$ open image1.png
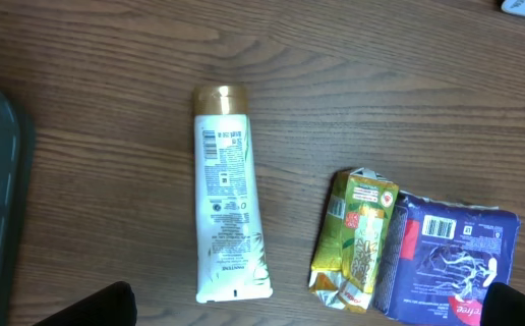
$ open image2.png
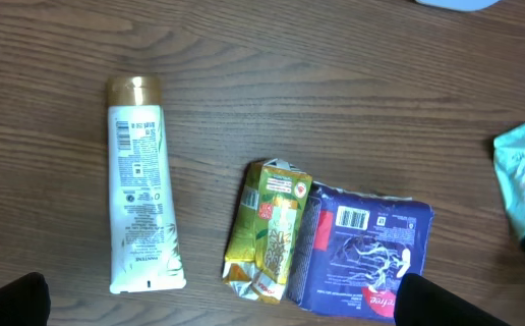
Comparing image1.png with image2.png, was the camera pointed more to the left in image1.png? yes
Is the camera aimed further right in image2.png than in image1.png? yes
